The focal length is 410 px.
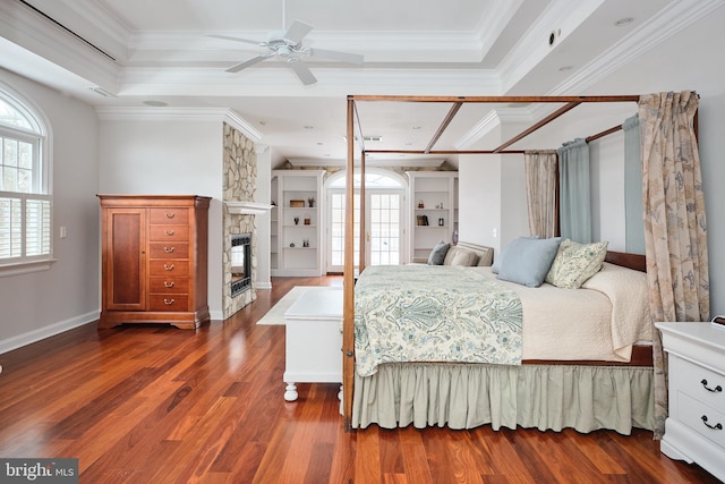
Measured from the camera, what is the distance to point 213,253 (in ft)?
16.7

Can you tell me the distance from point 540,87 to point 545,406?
315 centimetres

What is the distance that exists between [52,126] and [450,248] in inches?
203

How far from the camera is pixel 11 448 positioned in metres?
2.13

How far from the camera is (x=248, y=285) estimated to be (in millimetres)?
6070

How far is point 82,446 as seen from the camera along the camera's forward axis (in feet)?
7.11

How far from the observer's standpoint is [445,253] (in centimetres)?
620

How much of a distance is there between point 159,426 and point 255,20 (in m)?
3.41

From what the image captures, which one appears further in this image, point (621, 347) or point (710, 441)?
point (621, 347)

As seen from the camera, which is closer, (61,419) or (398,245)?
(61,419)

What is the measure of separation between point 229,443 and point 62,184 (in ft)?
12.4

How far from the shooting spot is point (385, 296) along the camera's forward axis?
240 cm

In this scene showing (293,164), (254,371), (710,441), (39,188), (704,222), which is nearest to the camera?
(710,441)

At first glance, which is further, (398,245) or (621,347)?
(398,245)

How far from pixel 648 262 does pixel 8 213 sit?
5.10 meters

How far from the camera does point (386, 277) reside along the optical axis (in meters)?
3.18

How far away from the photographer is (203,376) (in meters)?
3.18

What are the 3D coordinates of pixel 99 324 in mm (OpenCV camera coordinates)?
(-2990, 939, 4645)

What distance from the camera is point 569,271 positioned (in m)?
2.71

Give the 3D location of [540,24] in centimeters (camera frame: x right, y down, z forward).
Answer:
(144, -176, 331)

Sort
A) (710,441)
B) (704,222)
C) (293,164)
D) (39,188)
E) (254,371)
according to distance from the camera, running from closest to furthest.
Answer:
(710,441)
(704,222)
(254,371)
(39,188)
(293,164)

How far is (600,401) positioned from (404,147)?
5.70 metres

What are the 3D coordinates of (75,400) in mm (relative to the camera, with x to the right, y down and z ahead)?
(-1907, 1053, 2717)
